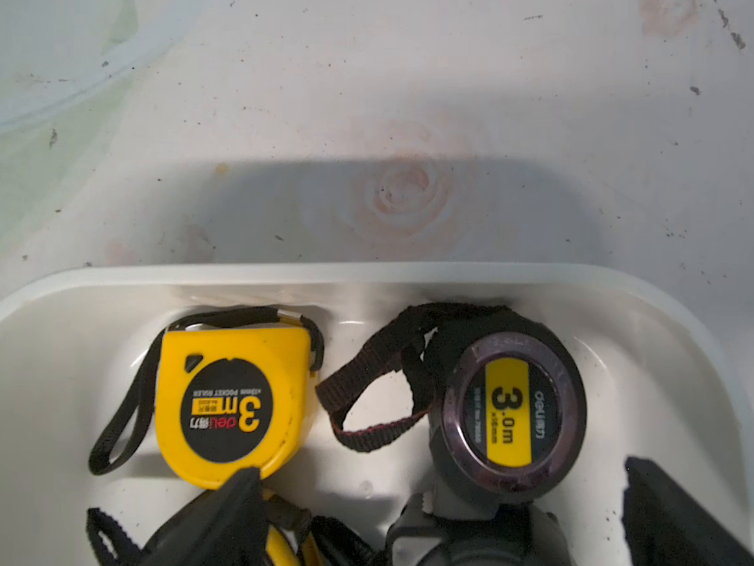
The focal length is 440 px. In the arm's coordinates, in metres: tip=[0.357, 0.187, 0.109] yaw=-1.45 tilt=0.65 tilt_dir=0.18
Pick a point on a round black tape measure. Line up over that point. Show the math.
Round black tape measure: at (509, 420)
Spot straight below the gripper: (439, 416)
Offset right in the image ≈ 0.024 m
Offset up in the image ≈ -0.002 m
Image right, in the arm's axes = (cos(yaw), sin(yaw)) = (cos(-1.45), sin(-1.45)) = (0.121, -0.993)
Image up, in the arm's axes = (-sin(yaw), cos(yaw)) = (0.993, 0.121)
Move = offset right × image right + offset up × image up = 0.024 × (0.121, -0.993) + (-0.002) × (0.993, 0.121) = (0.001, -0.024) m
New position = tip + move = (0.357, 0.187) + (0.001, -0.024) = (0.358, 0.163) m
Length of the move = √(0.001² + (-0.024)²) = 0.024 m
Lined up already (within 0.02 m)? 0.024 ≥ 0.02, so no
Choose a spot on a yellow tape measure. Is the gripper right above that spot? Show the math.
Yellow tape measure: at (236, 402)
Spot straight below the gripper: (439, 416)
Offset right in the image ≈ -0.076 m
Offset up in the image ≈ 0.001 m
Image right, in the arm's axes = (cos(yaw), sin(yaw)) = (cos(-1.45), sin(-1.45)) = (0.121, -0.993)
Image up, in the arm's axes = (-sin(yaw), cos(yaw)) = (0.993, 0.121)
Move = offset right × image right + offset up × image up = -0.076 × (0.121, -0.993) + 0.001 × (0.993, 0.121) = (-0.008, 0.076) m
New position = tip + move = (0.357, 0.187) + (-0.008, 0.076) = (0.349, 0.263) m
Length of the move = √((-0.008)² + 0.076²) = 0.076 m
Lined up (within 0.02 m)? 0.076 ≥ 0.02, so no
